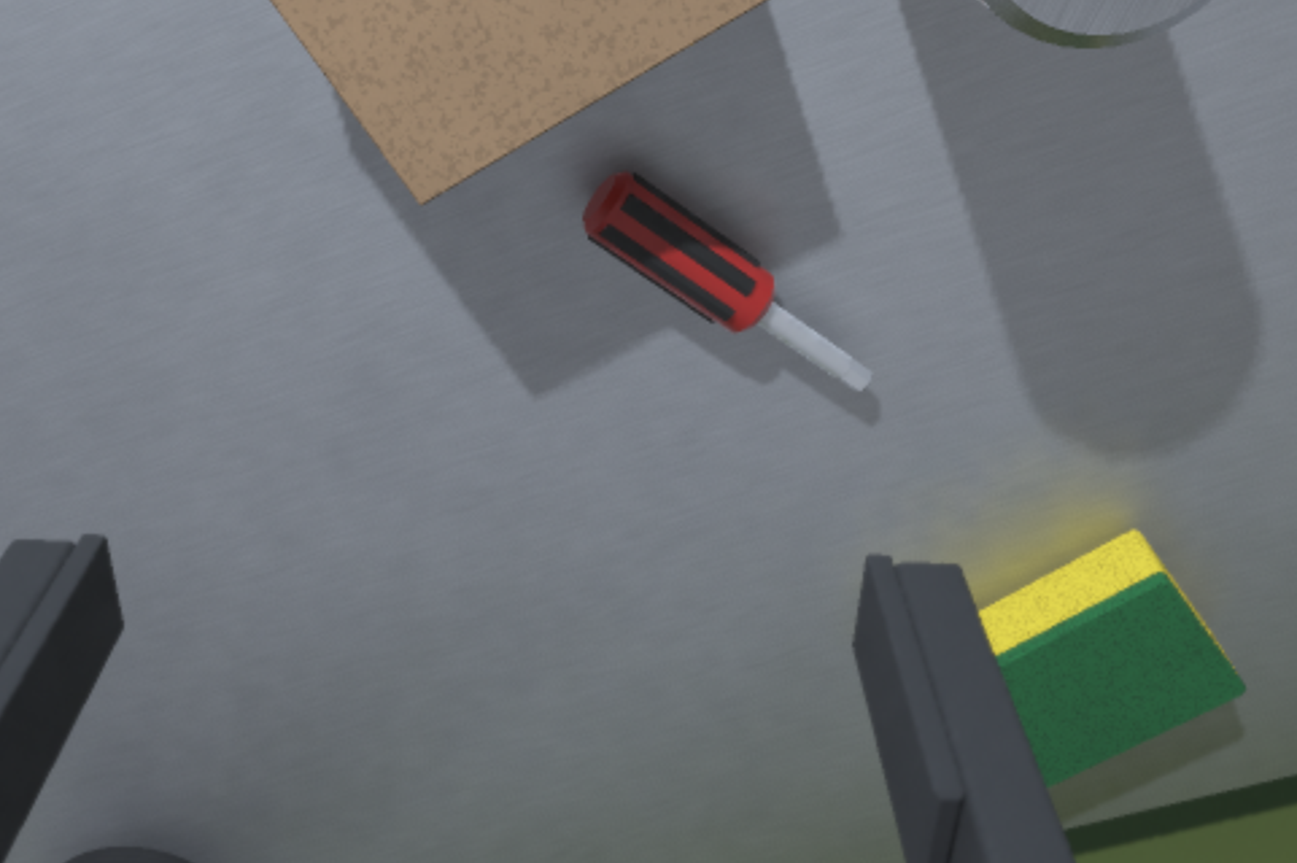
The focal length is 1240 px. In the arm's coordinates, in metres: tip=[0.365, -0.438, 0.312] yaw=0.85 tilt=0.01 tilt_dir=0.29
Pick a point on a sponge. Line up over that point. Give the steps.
Sponge: at (1106, 656)
Spot straight below the gripper: (556, 15)
Error right in the picture ≈ 0.204 m
Error up in the picture ≈ -0.244 m
Picture right, in the arm's axes = (cos(yaw), sin(yaw)) = (cos(0.85), sin(0.85)) = (0.660, 0.751)
Picture up, in the arm's axes = (-sin(yaw), cos(yaw)) = (-0.751, 0.660)
Move = error right · picture right + error up · picture up = 0.204 · (0.660, 0.751) + (-0.244) · (-0.751, 0.660) = (0.318, -0.008) m
New position = tip + move = (0.365, -0.438) + (0.318, -0.008) = (0.683, -0.446) m
Length of the move = √(0.318² + (-0.008)²) = 0.318 m
Lined up already (within 0.02 m)? 0.318 ≥ 0.02, so no
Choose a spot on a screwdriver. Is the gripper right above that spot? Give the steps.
Screwdriver: at (702, 268)
Spot straight below the gripper: (556, 15)
Error right in the picture ≈ 0.046 m
Error up in the picture ≈ -0.092 m
Picture right, in the arm's axes = (cos(yaw), sin(yaw)) = (cos(0.85), sin(0.85)) = (0.660, 0.751)
Picture up, in the arm's axes = (-sin(yaw), cos(yaw)) = (-0.751, 0.660)
Move = error right · picture right + error up · picture up = 0.046 · (0.660, 0.751) + (-0.092) · (-0.751, 0.660) = (0.099, -0.026) m
New position = tip + move = (0.365, -0.438) + (0.099, -0.026) = (0.464, -0.464) m
Length of the move = √(0.099² + (-0.026)²) = 0.102 m
Lined up (within 0.02 m)? 0.102 ≥ 0.02, so no
